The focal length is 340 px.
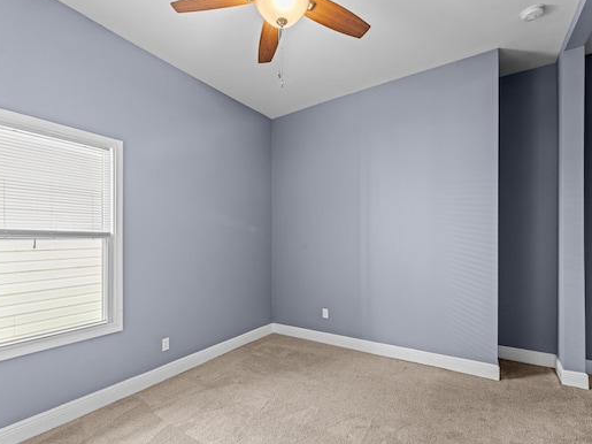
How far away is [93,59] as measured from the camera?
2.49 meters

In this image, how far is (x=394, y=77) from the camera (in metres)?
3.53

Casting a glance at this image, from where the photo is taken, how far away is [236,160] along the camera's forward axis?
12.8 feet

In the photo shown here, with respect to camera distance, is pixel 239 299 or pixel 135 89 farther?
pixel 239 299

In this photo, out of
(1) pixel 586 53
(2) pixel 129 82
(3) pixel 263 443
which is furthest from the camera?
(1) pixel 586 53

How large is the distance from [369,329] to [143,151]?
2.84 meters

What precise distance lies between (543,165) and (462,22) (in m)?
1.61

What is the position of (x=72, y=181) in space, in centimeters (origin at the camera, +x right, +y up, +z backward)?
(-160, 29, -238)

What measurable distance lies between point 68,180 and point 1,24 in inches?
38.1

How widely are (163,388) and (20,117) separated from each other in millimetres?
2214

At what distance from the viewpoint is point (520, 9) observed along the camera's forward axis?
2.53 m

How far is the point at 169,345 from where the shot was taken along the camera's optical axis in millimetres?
2984

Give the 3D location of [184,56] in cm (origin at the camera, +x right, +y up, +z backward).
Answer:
(-98, 144, -299)

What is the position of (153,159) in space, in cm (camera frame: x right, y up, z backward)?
(-123, 54, -291)

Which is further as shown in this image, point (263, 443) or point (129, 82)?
point (129, 82)

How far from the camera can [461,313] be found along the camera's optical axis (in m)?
3.17

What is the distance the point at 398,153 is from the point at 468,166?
0.67m

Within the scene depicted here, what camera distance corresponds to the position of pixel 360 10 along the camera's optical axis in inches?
98.0

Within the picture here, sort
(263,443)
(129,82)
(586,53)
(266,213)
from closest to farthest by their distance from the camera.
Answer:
1. (263,443)
2. (129,82)
3. (586,53)
4. (266,213)

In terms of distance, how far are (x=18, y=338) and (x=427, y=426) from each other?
8.69 ft

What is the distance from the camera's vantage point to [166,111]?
304cm

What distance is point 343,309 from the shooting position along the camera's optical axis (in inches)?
153
